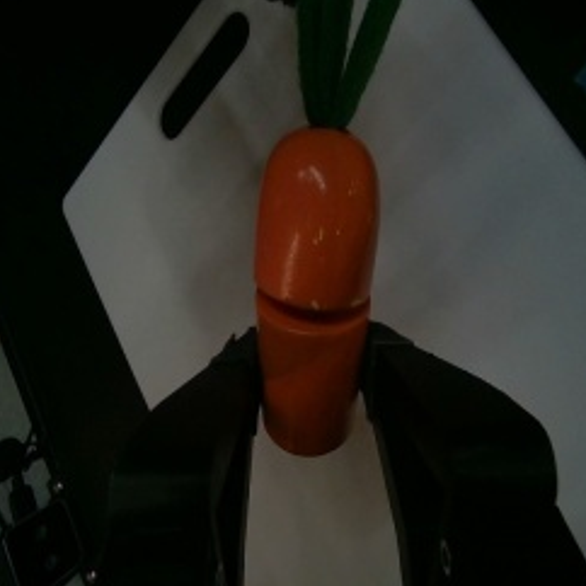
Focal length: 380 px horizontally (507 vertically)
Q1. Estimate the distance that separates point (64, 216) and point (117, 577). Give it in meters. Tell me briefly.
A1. The distance from point (64, 216) to point (117, 577) is 0.310 meters.

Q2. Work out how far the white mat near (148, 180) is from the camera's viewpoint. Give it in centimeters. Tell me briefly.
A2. The white mat near (148, 180) sits 28.6 centimeters from the camera.

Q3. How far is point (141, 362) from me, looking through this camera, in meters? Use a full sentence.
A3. The estimated depth of point (141, 362) from the camera is 0.280 meters.

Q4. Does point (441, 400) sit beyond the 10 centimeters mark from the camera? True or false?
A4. false

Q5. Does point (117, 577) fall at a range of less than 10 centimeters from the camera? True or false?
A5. true

